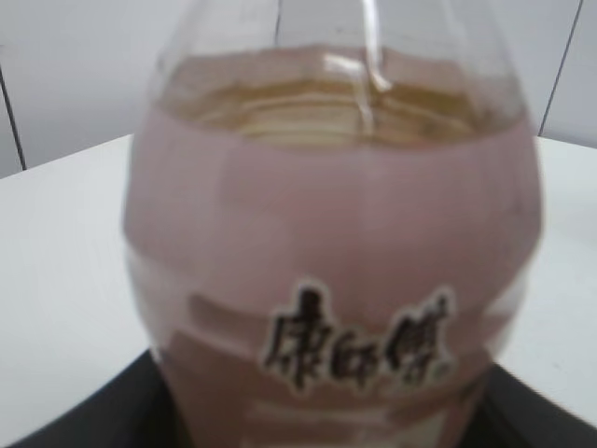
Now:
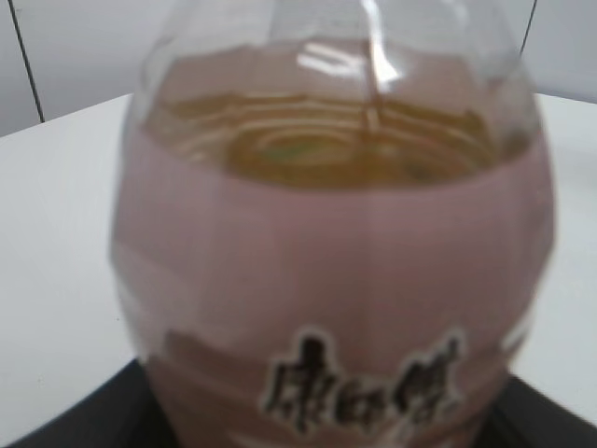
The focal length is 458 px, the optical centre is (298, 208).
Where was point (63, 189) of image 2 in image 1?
[34, 262]
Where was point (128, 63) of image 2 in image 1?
[124, 108]
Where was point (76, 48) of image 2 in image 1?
[67, 91]
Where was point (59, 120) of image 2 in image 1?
[41, 173]
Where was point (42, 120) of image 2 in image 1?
[24, 170]
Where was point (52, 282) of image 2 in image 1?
[2, 402]
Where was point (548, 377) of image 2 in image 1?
out of view
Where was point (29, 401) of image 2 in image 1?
out of view
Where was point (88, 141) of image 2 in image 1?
[70, 199]
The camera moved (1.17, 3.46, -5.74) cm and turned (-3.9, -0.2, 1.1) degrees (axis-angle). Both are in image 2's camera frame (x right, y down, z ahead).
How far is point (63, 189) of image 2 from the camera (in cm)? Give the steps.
In image 1: (34, 262)
Lens distortion: small
Without the rotation = (34, 262) rotated by (3.9, 0.2, -1.1) degrees = (38, 236)
Shift in y = 236 − 189 = 47 px
Pixels from centre = 236 − 208 = 28 px
Depth = (focal length × move down − pixels from centre × move ahead) ÷ shift = (458 × 3.46 − 28 × (-5.74)) ÷ 47 = (1584.68 − (-160.72)) ÷ 47 = 1745.4 ÷ 47 = 37.1 cm
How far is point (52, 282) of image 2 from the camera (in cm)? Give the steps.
In image 1: (2, 402)
Lens distortion: small
Without the rotation = (2, 402) rotated by (3.9, 0.2, -1.1) degrees = (15, 371)
Shift in y = 371 − 282 = 89 px
Pixels from centre = 371 − 208 = 163 px
Depth = (focal length × move down − pixels from centre × move ahead) ÷ shift = (458 × 3.46 − 163 × (-5.74)) ÷ 89 = (1584.68 − (-935.62)) ÷ 89 = 2520.3 ÷ 89 = 28.3 cm
